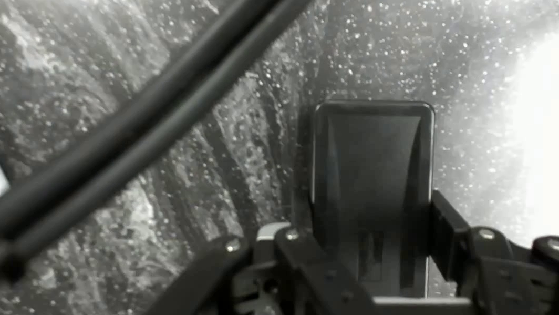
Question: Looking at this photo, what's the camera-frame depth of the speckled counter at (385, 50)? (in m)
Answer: 0.176 m

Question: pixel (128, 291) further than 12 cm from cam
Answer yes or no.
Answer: Yes

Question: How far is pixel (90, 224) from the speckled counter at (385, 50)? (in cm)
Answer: 15.7 cm

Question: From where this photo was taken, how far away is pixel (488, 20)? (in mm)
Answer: 175 mm

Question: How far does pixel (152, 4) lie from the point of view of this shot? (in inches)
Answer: 6.9 in

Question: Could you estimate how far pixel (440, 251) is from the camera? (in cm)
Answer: 14.0 cm

